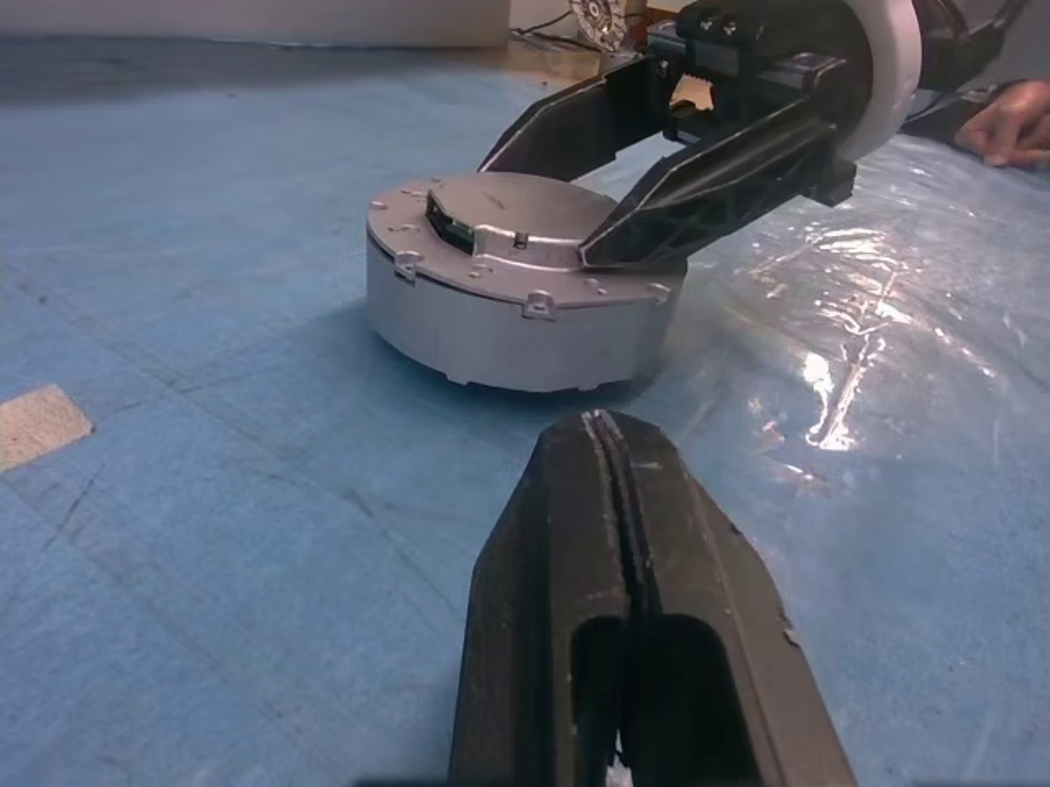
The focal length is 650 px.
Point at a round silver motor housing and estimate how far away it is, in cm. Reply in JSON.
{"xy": [483, 294], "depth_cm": 15.1}
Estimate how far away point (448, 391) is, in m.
0.18
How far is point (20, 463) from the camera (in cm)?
13.7
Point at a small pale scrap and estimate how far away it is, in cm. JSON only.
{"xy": [41, 422], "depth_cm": 14.7}
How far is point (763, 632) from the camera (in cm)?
6.0
